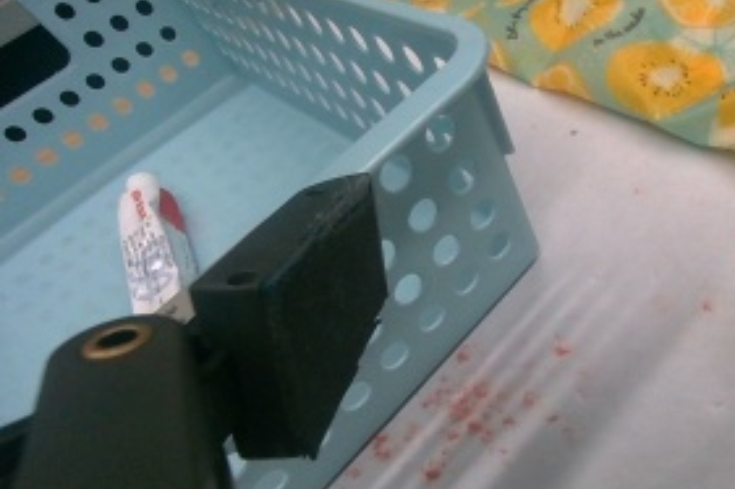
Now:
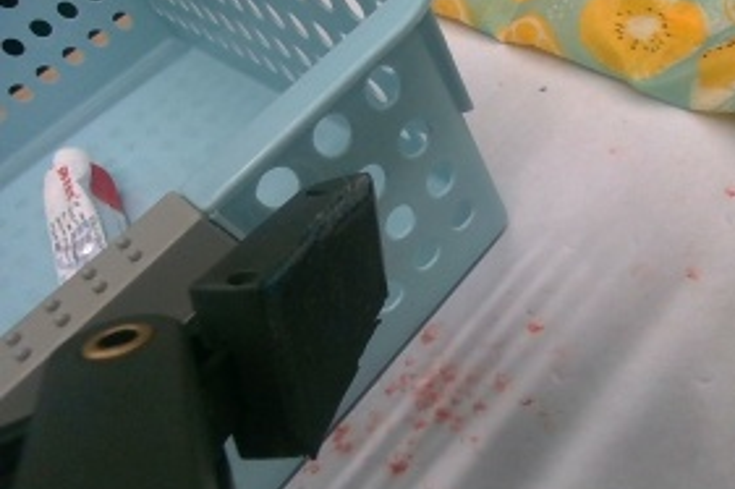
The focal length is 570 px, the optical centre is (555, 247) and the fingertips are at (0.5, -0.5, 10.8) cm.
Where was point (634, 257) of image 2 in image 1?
[654, 289]
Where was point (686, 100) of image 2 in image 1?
[706, 137]
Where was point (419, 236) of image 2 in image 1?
[461, 263]
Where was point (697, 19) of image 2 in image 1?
[716, 70]
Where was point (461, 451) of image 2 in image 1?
[491, 461]
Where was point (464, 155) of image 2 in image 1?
[504, 192]
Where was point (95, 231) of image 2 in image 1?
[163, 249]
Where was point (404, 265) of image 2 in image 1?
[445, 289]
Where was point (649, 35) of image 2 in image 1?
[671, 83]
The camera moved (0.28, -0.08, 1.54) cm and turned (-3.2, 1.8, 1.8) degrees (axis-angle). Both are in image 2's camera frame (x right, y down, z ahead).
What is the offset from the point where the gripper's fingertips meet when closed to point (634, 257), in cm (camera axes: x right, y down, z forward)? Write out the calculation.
Match in image 1: (654, 289)
Lens distortion: small
With the camera's turn undone = (654, 289) rotated by (3.2, -1.8, -1.8) degrees = (636, 254)
Shift in y = 254 - 257 = -3 px, too small to triangulate
Depth: about 16.1 cm
Right of the camera = (x - centre x) * depth / focal length = (634 - 555) * 16.1 / 570 = 2.2 cm
Down from the camera = (y - centre y) * depth / focal length = (257 - 247) * 16.1 / 570 = 0.3 cm
Offset = (right, down, depth) - fingertips = (2.2, 0.3, 16.1) - (0.5, -0.5, 10.8) = (1.7, 0.8, 5.3) cm
Between the fingers? no
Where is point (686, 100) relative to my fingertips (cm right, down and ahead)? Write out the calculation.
Match in image 1: (706, 137)
Lens distortion: small
With the camera's turn undone = (706, 137) rotated by (3.2, -1.8, -1.8) degrees = (685, 100)
Shift in x = 685 - 686 = -1 px, too small to triangulate
Depth: about 18.7 cm
Right of the camera = (x - centre x) * depth / focal length = (686 - 555) * 18.7 / 570 = 4.3 cm
Down from the camera = (y - centre y) * depth / focal length = (100 - 247) * 18.7 / 570 = -4.8 cm
Offset = (right, down, depth) - fingertips = (4.3, -4.8, 18.7) - (0.5, -0.5, 10.8) = (3.8, -4.3, 7.9) cm
Between the fingers? no
